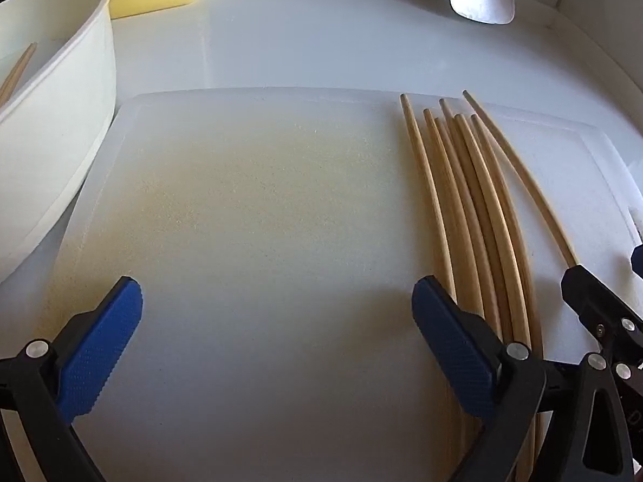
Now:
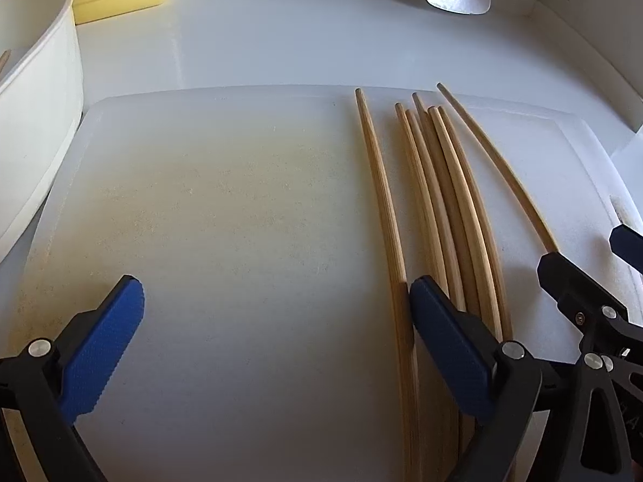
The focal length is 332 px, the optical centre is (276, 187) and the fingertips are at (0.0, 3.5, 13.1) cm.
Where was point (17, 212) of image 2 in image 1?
[48, 205]
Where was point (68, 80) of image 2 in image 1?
[104, 74]
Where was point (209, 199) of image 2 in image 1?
[251, 197]
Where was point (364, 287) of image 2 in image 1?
[401, 288]
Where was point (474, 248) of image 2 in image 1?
[504, 257]
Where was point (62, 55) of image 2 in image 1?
[99, 48]
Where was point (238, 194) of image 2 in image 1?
[281, 193]
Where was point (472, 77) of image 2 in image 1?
[496, 86]
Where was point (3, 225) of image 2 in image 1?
[34, 217]
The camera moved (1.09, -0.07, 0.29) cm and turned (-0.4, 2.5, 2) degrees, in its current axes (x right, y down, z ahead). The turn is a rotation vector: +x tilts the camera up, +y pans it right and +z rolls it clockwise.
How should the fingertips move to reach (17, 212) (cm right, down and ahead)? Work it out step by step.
In image 1: (48, 205)
Lens distortion: too large to triangulate
Estimated depth: about 12.1 cm
Right of the camera: about -12.2 cm
Down from the camera: about 1.2 cm
From the fingertips = (right, down, depth) - fingertips = (-12.2, 1.2, 12.1) - (0.0, 3.5, 13.1) = (-12.2, -2.3, -1.0) cm
Between the fingers? no
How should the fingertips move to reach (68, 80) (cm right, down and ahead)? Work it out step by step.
In image 1: (104, 74)
Lens distortion: too large to triangulate
Estimated depth: about 15.0 cm
Right of the camera: about -11.4 cm
Down from the camera: about -5.8 cm
From the fingertips = (right, down, depth) - fingertips = (-11.4, -5.8, 15.0) - (0.0, 3.5, 13.1) = (-11.4, -9.3, 1.9) cm
Between the fingers? no
